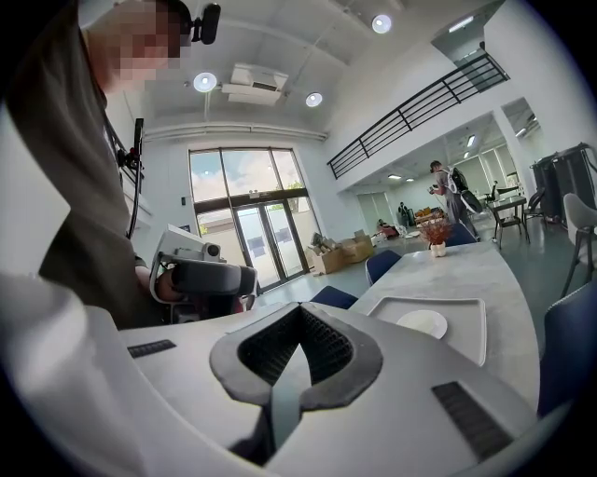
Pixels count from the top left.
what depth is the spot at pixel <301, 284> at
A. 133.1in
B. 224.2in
A

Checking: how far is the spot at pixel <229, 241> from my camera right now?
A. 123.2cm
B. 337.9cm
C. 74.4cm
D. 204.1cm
B

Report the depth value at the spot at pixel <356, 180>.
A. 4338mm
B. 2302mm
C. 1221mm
A

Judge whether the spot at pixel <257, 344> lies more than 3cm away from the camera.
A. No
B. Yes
B

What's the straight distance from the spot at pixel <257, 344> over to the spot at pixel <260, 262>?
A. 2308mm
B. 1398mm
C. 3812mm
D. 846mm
C

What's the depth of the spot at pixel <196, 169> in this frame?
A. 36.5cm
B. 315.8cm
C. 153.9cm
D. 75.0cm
B

